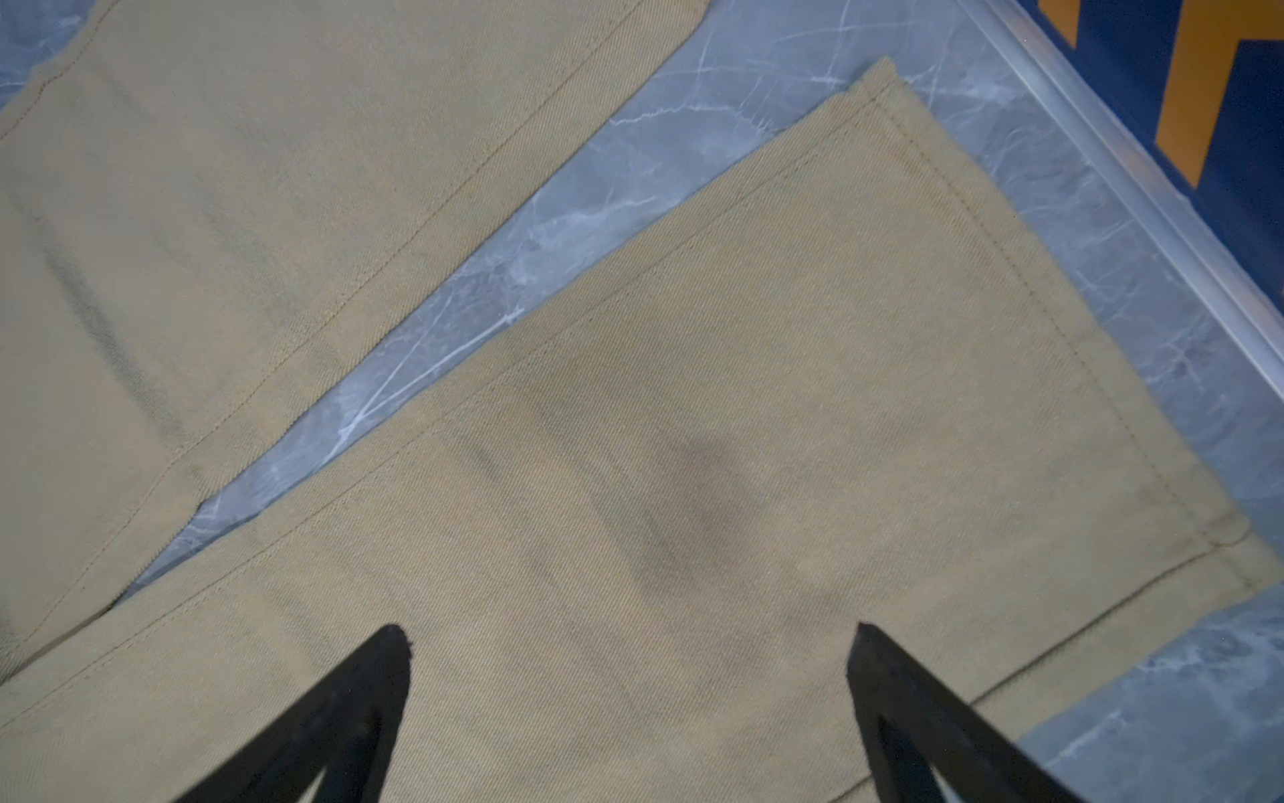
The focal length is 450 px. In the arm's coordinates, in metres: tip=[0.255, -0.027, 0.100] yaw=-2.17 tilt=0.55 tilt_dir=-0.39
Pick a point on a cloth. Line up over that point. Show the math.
Cloth: at (822, 419)
Spot straight below the gripper: (660, 541)
Gap right in the image ≈ 0.066 m
Gap up in the image ≈ 0.047 m
Image right, in the arm's axes = (cos(yaw), sin(yaw)) = (cos(-2.17), sin(-2.17)) = (-0.564, -0.826)
Image up, in the arm's axes = (-sin(yaw), cos(yaw)) = (0.826, -0.564)
Move = gap right * image right + gap up * image up = 0.066 * (-0.564, -0.826) + 0.047 * (0.826, -0.564) = (0.002, -0.081) m
Goal = tip + move = (0.255, -0.027) + (0.002, -0.081) = (0.257, -0.108) m
Length of the move = sqrt(0.002^2 + (-0.081)^2) = 0.081 m
Already lined up (within 0.02 m)? 0.081 >= 0.02, so no
